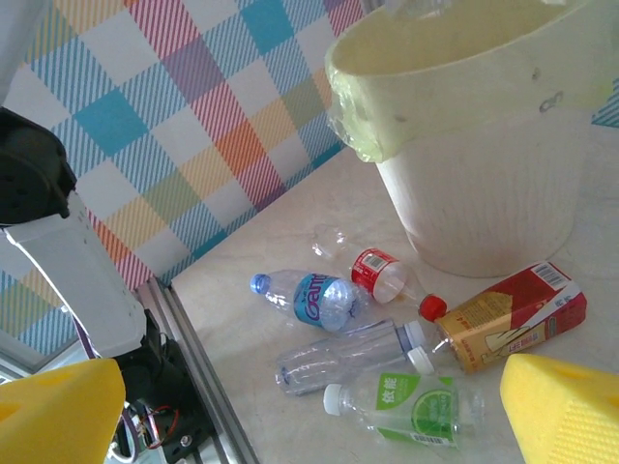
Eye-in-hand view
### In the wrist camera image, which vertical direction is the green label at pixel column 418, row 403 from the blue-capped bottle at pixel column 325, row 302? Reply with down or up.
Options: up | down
down

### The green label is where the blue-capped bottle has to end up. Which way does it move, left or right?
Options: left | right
right

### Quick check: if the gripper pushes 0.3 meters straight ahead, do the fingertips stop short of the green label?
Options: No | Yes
No

